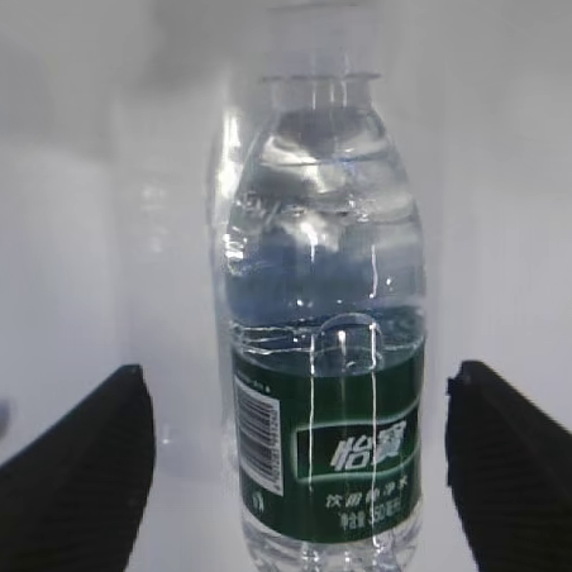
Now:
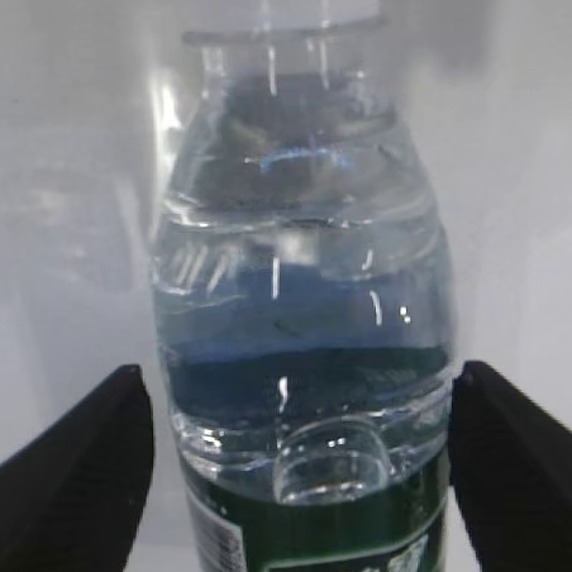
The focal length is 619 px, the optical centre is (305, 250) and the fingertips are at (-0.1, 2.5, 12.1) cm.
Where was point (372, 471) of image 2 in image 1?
[368, 357]
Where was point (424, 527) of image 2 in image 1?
[403, 413]
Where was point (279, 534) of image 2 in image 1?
[304, 402]
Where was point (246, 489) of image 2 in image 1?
[284, 366]
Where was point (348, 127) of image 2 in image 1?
[359, 143]
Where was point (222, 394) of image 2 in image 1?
[271, 303]
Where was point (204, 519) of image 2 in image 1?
[250, 401]
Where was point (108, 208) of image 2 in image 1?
[188, 200]
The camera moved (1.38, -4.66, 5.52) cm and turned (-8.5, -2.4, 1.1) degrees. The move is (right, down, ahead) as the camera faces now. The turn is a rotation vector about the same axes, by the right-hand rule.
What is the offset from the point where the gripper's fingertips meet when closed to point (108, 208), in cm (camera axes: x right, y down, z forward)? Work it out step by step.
Match in image 1: (188, 200)
Lens distortion: small
Corrected for the turn = (188, 200) rotated by (8.5, 2.4, -1.1) degrees = (210, 109)
Disparity in x = 210 - 108 = 102 px
Pixels from centre = 210 - 305 = -95 px
Depth = (focal length · move right - pixels from centre · move ahead) / disparity = (619 · 1.38 - (-95) · 5.52) / 102 = (854.22 - (-524.4)) / 102 = 1378.62 / 102 = 13.5 cm
Right of the camera = (x - centre x) · depth / focal length = (108 - 305) · 13.5 / 619 = -4.3 cm
Down from the camera = (y - centre y) · depth / focal length = (208 - 250) · 13.5 / 619 = -0.9 cm
Offset = (right, down, depth) - fingertips = (-4.3, -0.9, 13.5) - (-0.1, 2.5, 12.1) = (-4.2, -3.4, 1.4) cm
Between the fingers? no
